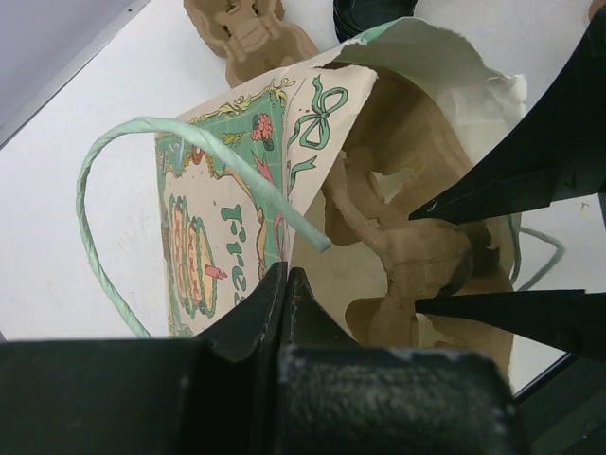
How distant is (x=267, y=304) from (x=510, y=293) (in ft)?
0.309

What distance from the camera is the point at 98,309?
1.666 ft

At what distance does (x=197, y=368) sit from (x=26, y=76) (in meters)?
0.681

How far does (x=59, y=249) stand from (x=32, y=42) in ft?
0.944

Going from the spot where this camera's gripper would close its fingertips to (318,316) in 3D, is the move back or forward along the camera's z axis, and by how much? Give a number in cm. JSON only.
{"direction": "back", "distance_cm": 5.6}

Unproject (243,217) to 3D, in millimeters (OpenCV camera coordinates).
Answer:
(-28, -7, 181)

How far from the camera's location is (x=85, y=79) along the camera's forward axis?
54.0cm

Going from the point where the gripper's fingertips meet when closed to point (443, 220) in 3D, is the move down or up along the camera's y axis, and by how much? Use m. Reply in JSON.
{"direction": "up", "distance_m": 0.022}

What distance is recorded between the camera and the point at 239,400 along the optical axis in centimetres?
5.1

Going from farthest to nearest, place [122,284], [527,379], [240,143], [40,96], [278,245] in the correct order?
[40,96]
[122,284]
[527,379]
[240,143]
[278,245]

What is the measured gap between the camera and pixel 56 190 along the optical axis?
1.751 feet

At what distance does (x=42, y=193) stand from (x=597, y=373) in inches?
29.21

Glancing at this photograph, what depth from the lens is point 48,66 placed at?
0.547 m

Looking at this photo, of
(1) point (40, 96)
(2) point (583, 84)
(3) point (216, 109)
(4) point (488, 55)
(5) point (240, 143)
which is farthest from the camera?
(1) point (40, 96)

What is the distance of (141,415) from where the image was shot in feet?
0.098

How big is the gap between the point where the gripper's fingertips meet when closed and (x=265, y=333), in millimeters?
68

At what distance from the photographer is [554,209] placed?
1.386 ft

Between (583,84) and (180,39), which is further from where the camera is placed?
(180,39)

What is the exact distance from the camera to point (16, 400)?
3.1 centimetres

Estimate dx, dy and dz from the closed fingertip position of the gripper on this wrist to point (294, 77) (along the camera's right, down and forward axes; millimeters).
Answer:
(2, -84, 11)

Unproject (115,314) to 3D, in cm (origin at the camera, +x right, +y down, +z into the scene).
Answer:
(-25.2, 11.2, 50.3)

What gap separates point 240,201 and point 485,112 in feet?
0.430

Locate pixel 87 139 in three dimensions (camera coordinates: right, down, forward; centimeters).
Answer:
(-30.7, -13.2, 53.1)

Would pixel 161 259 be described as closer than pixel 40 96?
Yes

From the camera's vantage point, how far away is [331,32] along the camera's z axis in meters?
0.482

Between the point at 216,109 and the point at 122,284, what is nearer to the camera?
the point at 216,109

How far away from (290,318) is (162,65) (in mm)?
534
